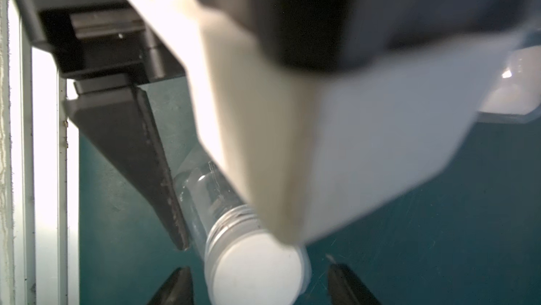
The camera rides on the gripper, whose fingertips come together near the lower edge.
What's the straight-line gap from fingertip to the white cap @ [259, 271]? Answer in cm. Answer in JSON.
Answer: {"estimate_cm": 0.7}
